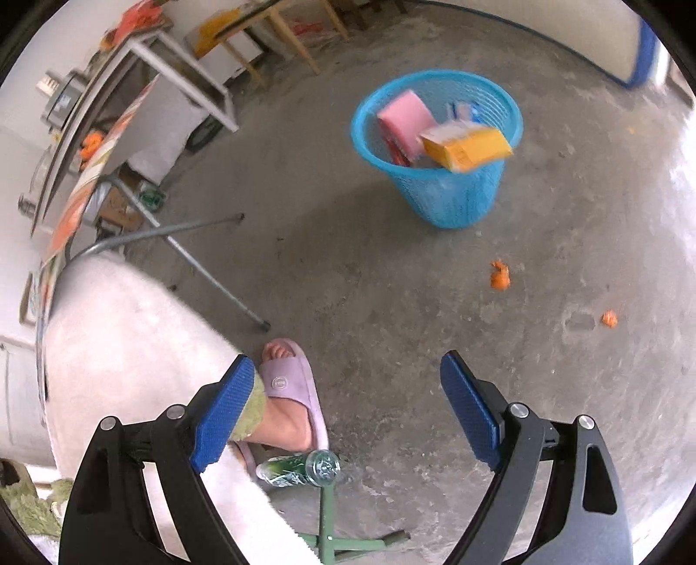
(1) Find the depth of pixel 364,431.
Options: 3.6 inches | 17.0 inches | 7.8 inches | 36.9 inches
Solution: 17.0 inches
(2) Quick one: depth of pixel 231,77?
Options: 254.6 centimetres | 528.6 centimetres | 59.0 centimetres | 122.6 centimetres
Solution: 122.6 centimetres
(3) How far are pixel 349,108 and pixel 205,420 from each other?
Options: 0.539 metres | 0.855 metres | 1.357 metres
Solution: 0.855 metres
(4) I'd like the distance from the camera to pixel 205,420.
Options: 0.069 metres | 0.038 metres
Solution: 0.069 metres
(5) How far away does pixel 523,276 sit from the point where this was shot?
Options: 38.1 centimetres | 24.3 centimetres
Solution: 38.1 centimetres
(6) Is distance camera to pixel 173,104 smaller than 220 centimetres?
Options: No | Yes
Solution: Yes
